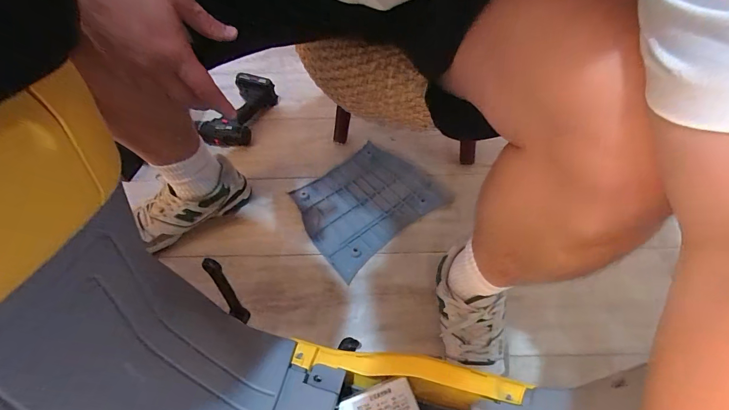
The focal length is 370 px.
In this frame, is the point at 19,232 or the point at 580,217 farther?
the point at 580,217

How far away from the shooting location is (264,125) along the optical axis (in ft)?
3.218

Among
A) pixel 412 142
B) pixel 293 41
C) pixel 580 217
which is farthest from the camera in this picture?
pixel 412 142

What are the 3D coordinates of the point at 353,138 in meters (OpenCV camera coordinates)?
(-0.028, -0.162, 0.898)

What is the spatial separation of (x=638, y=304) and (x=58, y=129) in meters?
0.807

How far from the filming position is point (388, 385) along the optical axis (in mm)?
396

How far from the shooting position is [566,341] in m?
0.627

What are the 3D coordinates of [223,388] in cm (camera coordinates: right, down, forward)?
(-12.8, 16.6, 33.2)

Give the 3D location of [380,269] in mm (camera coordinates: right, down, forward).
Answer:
(32, 127, 723)

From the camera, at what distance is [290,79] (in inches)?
43.56

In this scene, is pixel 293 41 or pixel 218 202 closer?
pixel 293 41

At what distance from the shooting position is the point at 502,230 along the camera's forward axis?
1.276 feet

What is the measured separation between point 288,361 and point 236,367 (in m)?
0.060

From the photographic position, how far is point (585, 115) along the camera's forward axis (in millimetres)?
226

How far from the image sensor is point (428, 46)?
56.9 cm

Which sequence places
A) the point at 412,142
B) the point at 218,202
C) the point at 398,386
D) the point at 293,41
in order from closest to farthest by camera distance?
the point at 398,386, the point at 293,41, the point at 218,202, the point at 412,142

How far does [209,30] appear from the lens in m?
0.344

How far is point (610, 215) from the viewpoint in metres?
0.248

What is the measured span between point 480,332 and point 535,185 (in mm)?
349

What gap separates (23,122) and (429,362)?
401 mm

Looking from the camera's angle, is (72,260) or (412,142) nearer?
(72,260)

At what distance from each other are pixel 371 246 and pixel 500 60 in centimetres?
50.2

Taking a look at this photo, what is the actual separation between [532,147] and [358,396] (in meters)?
0.303
